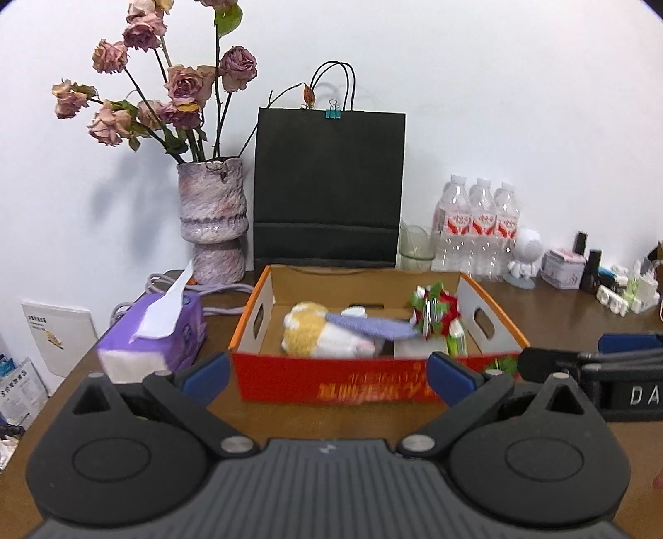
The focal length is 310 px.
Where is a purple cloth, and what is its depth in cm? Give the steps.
Location: (392, 330)
Edges: (326, 319), (420, 335)
Apparent span = √((420 − 326)² + (335 − 319)²) = 95 px
Physical span ≈ 11.4 cm
Distance = focal length × physical span / apparent span = 310 × 11.4 / 95 = 37.2 cm
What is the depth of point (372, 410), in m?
0.310
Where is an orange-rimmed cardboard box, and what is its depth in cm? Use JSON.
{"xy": [268, 377], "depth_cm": 29.6}
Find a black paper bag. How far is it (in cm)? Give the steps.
Location: (327, 178)
Edges: (254, 189), (400, 193)
Apparent span = √((400 − 254)² + (193 − 189)²) = 146 px
Physical span ≈ 24.9 cm
Distance = focal length × physical span / apparent span = 310 × 24.9 / 146 = 52.9 cm
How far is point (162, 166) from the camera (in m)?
0.586
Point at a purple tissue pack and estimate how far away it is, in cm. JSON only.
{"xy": [127, 358], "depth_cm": 28.1}
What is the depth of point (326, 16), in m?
0.466
